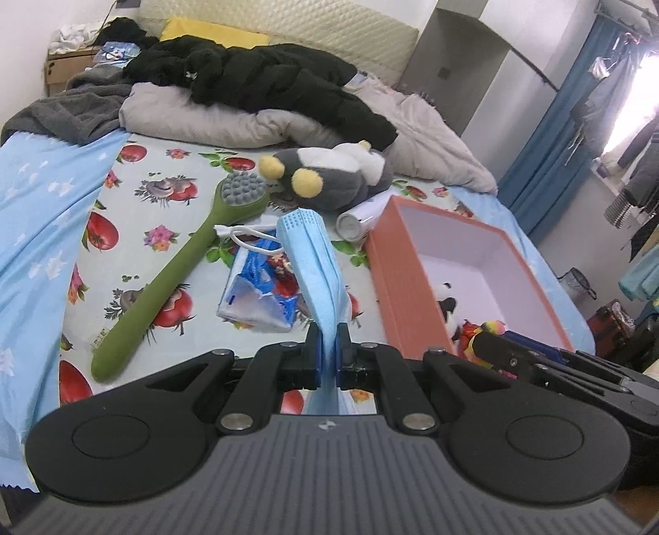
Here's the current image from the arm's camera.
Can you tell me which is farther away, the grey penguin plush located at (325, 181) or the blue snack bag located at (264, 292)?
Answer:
the grey penguin plush
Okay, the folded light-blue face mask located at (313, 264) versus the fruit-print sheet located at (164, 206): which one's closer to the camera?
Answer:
the folded light-blue face mask
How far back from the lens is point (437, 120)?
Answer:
1302 mm
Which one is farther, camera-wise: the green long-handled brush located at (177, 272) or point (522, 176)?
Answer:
point (522, 176)
